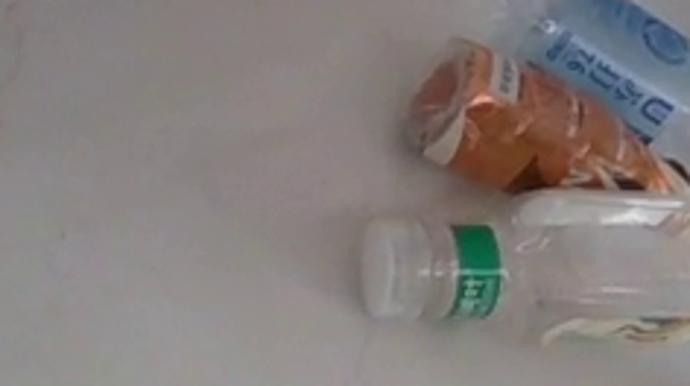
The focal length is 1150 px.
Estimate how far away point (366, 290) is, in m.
0.470
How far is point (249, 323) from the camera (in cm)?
44.7
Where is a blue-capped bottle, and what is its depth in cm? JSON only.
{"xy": [568, 21], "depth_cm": 54.9}
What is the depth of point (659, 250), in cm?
49.7
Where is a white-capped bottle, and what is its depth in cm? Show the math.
Location: (609, 264)
Edge pixels: (553, 191), (556, 337)
Size in the image = √((556 − 553)² + (337 − 191)²) = 146 px
Real size ≈ 6.1 cm
Depth = focal length × real size / size in the image = 1150 × 6.1 / 146 = 48.0 cm
